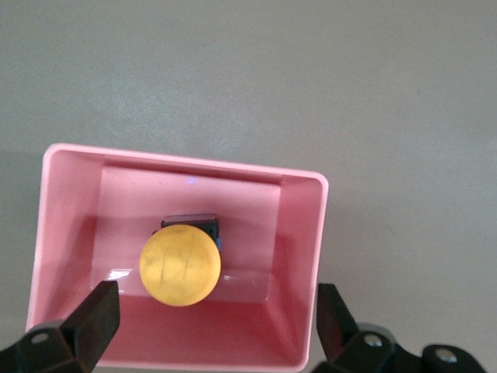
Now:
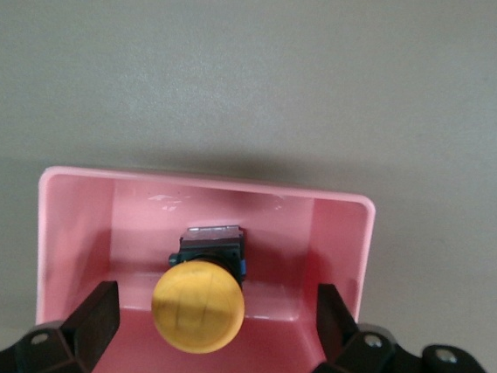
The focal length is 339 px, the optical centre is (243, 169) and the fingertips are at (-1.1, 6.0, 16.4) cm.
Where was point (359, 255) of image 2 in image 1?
[316, 224]
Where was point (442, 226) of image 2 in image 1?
[389, 215]
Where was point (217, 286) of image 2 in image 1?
[197, 244]
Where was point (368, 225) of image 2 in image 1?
[323, 199]
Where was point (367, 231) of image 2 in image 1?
[322, 204]
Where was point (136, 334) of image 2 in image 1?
[127, 315]
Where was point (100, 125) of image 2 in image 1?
[91, 122]
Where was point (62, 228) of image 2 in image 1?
[58, 208]
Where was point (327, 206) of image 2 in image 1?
[291, 188]
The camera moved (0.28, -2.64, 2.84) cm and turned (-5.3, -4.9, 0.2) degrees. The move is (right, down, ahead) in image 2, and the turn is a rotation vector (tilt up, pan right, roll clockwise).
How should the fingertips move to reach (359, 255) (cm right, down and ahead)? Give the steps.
Match in image 1: (316, 224)
Lens distortion: small
With the camera's turn undone = (316, 224) rotated by (5.3, 4.9, -0.2) degrees = (346, 193)
Disparity in y = 193 - 255 = -62 px
Pixels from centre = 193 - 169 = 24 px
Depth = (focal length * move down - pixels from centre * move ahead) / disparity = (339 * (-2.64) - 24 * 2.84) / (-62) = (-894.96 - 68.16) / (-62) = -963.12 / (-62) = 15.5 cm
Right of the camera = (x - centre x) * depth / focal length = (359 - 243) * 15.5 / 339 = 5.3 cm
Down from the camera = (y - centre y) * depth / focal length = (255 - 169) * 15.5 / 339 = 3.9 cm
Offset = (right, down, depth) - fingertips = (5.3, 3.9, 15.5) - (-1.1, 6.0, 16.4) = (6.4, -2.1, -0.9) cm
Between the fingers? no
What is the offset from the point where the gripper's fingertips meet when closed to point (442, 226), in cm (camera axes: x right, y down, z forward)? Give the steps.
Match in image 1: (389, 215)
Lens distortion: small
With the camera's turn undone = (389, 215) rotated by (5.3, 4.9, -0.2) degrees = (423, 184)
Disparity in y = 184 - 226 = -42 px
Pixels from centre = 184 - 169 = 15 px
Depth = (focal length * move down - pixels from centre * move ahead) / disparity = (339 * (-2.64) - 15 * 2.84) / (-42) = (-894.96 - 42.6) / (-42) = -937.56 / (-42) = 22.3 cm
Right of the camera = (x - centre x) * depth / focal length = (442 - 243) * 22.3 / 339 = 13.1 cm
Down from the camera = (y - centre y) * depth / focal length = (226 - 169) * 22.3 / 339 = 3.7 cm
Offset = (right, down, depth) - fingertips = (13.1, 3.7, 22.3) - (-1.1, 6.0, 16.4) = (14.2, -2.3, 5.9) cm
Between the fingers? no
